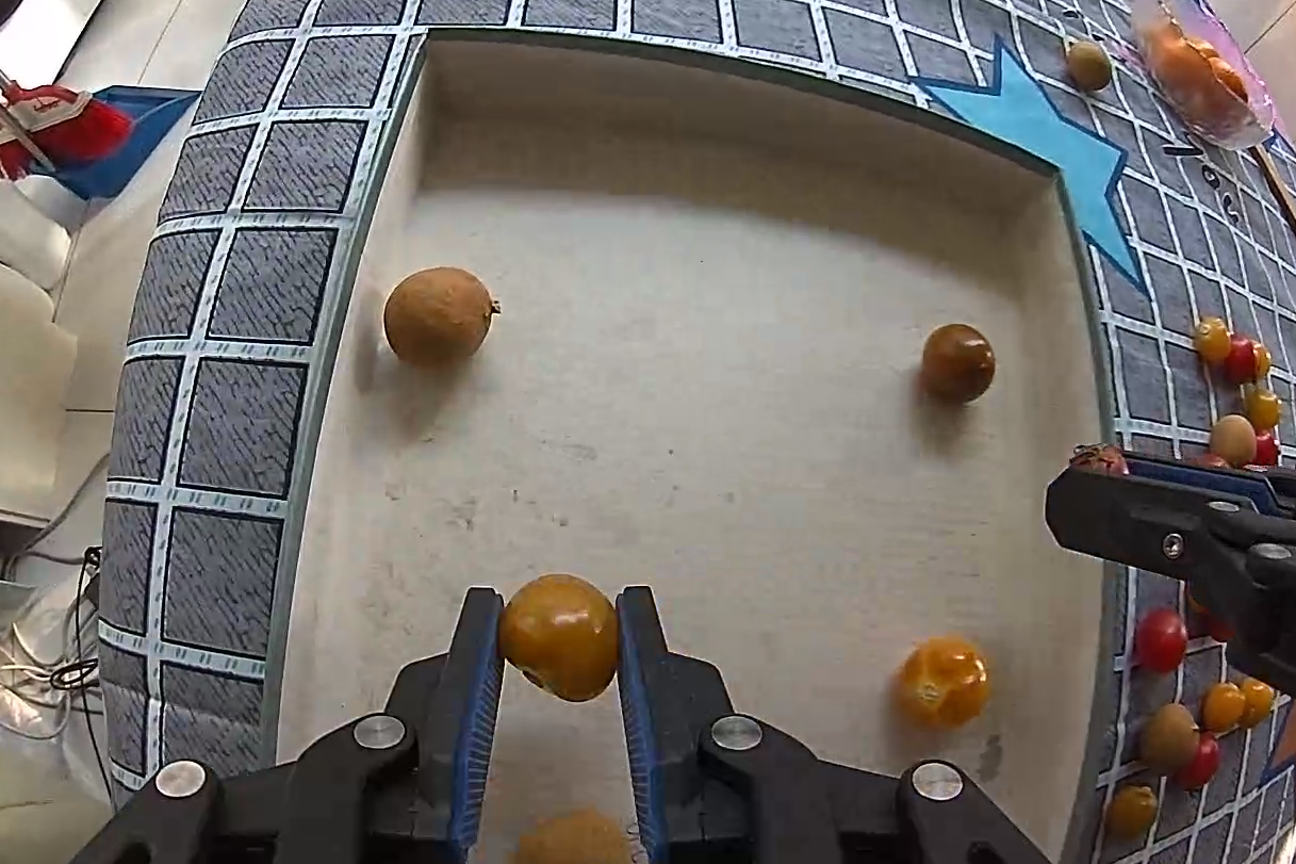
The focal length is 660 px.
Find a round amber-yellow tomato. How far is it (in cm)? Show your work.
Location: (559, 635)
Edges: (531, 683), (596, 588)
Size in pixels = √((596 − 531)² + (683 − 588)²) = 115 px
Physical size ≈ 2.0 cm
Distance from the camera = focal length × physical size / size in pixels = 660 × 2.0 / 115 = 11.5 cm
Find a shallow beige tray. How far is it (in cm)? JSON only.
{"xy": [724, 156], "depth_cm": 18.5}
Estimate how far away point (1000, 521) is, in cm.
16.2
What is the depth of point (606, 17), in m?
0.202
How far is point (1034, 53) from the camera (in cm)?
21.5
